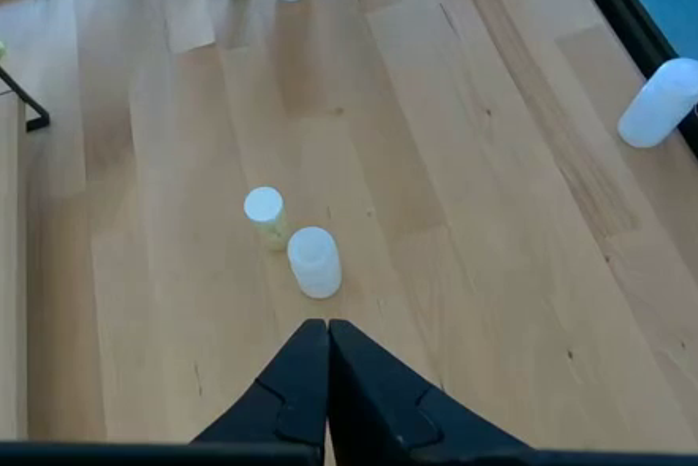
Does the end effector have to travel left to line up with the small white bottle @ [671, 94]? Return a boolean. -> False
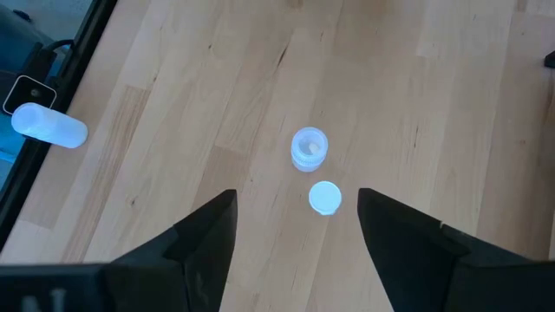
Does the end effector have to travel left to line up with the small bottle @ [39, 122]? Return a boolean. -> True
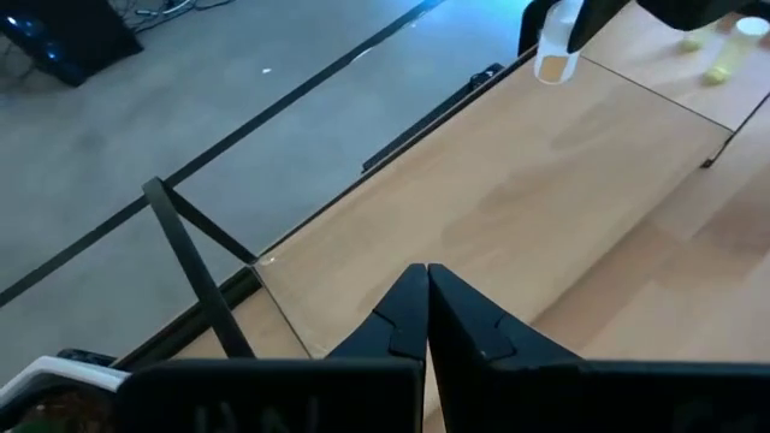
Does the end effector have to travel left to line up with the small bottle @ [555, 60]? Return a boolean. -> False
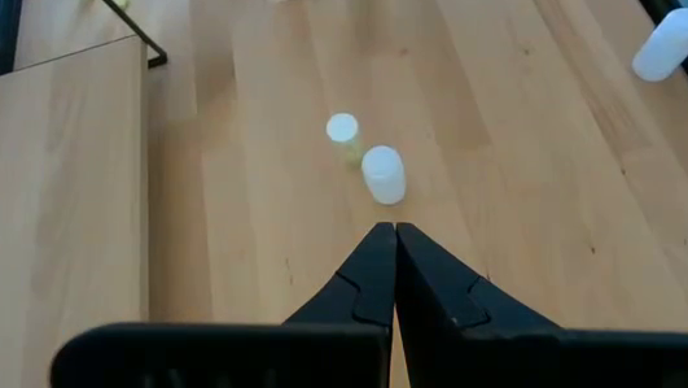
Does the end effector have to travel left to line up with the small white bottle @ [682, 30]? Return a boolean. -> False
